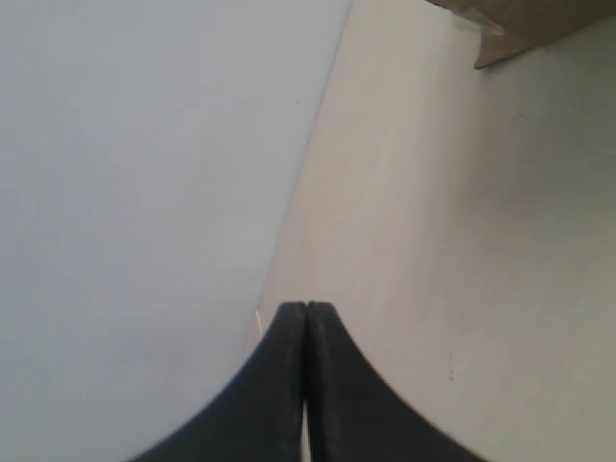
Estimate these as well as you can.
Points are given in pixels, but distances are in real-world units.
the spot at x=193, y=304 distance from the spot at x=359, y=286 - 35 centimeters.
the spot at x=360, y=261 depth value - 46 centimeters.
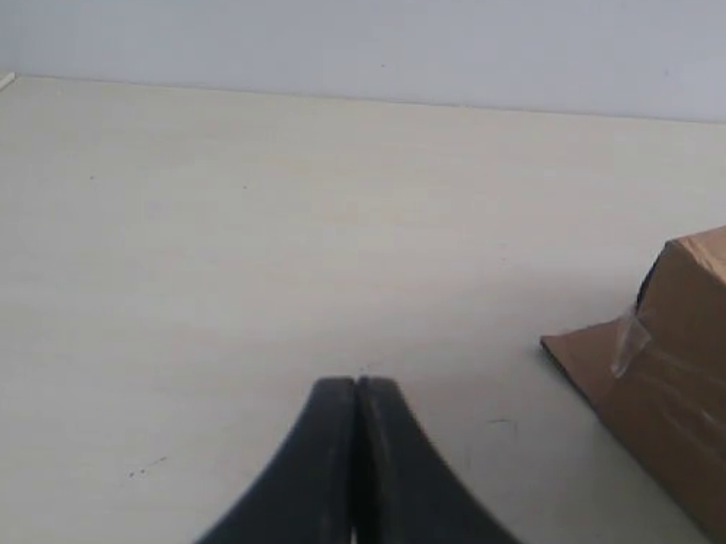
the spot at x=118, y=389 distance from the spot at x=669, y=51 - 53 centimeters.
the spot at x=584, y=409 depth value - 36 centimeters.
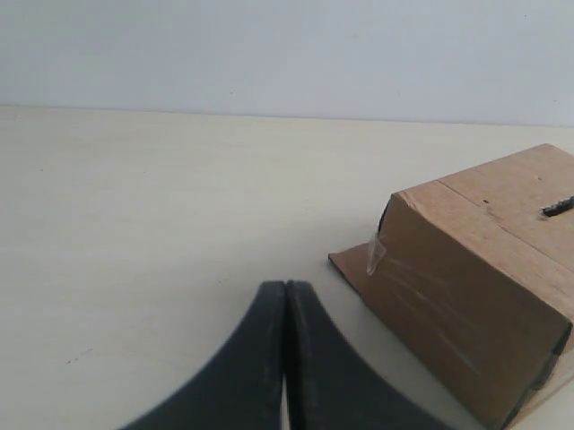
the spot at x=382, y=97 distance from the spot at x=126, y=163 - 38 centimeters.
the spot at x=499, y=265 depth value - 25 centimeters.
